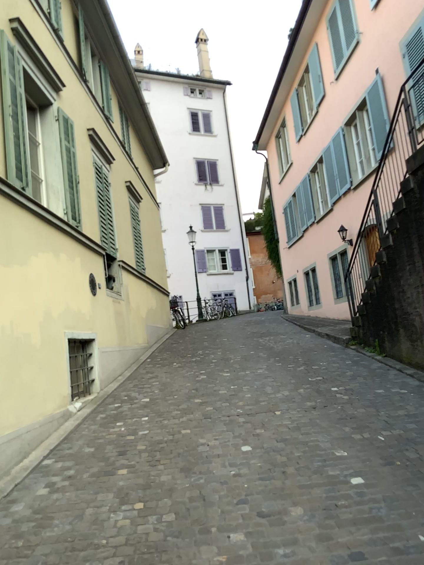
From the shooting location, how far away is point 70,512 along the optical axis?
3.10 metres

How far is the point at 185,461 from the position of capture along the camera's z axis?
3.81m

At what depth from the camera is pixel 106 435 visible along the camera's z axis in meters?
4.60

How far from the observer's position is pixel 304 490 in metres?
3.17

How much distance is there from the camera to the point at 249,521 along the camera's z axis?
283 cm

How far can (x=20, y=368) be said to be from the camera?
14.2ft

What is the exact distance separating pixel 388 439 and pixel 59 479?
107 inches

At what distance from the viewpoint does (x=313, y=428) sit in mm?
4344

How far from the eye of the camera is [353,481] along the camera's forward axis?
324cm

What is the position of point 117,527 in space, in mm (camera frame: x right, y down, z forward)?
(-588, 1515, 2861)

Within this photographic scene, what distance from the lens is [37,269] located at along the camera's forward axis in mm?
4977

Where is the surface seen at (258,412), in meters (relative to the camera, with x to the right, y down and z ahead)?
(0.48, 1.40, 4.93)

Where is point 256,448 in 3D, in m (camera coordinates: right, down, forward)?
(0.37, 1.43, 3.98)

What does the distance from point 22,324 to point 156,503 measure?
7.37ft
